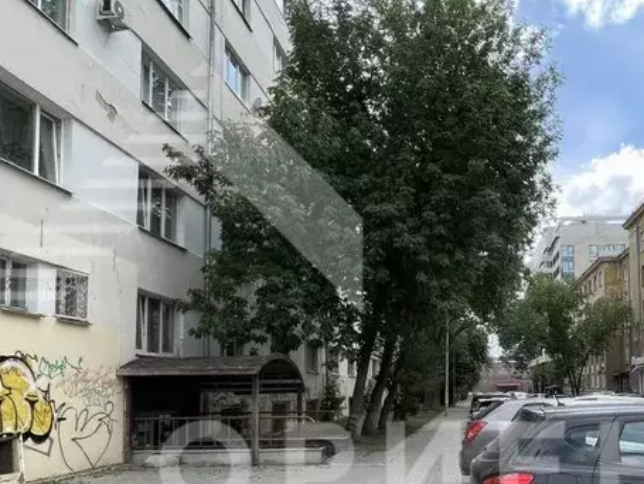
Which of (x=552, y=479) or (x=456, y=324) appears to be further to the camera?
(x=456, y=324)

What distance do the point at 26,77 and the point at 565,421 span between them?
12.7 meters

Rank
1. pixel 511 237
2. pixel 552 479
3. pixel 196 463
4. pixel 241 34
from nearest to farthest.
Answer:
1. pixel 552 479
2. pixel 196 463
3. pixel 511 237
4. pixel 241 34

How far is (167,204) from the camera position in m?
21.1

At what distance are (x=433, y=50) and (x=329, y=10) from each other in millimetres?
3960

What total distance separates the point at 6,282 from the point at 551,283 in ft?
180

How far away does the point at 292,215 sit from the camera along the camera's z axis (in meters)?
19.2

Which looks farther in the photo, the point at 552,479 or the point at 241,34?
the point at 241,34

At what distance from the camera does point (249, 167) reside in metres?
20.1

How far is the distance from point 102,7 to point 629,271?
2268 inches

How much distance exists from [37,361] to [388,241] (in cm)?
819

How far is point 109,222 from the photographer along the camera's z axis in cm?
1750

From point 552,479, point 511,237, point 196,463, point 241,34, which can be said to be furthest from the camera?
point 241,34

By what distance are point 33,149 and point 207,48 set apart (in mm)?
10281

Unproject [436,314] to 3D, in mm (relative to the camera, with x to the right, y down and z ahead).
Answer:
(2939, 1858, 19634)

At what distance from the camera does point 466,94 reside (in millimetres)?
19398

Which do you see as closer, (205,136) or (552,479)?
(552,479)

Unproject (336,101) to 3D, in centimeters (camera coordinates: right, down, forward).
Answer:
(52, -375, 2213)

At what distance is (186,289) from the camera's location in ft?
69.7

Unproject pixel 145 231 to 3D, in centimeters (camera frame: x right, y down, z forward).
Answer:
(-389, -14, 1912)

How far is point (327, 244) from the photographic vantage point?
19125 millimetres

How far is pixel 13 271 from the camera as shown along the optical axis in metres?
14.6

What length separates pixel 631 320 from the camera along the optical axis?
60647 mm
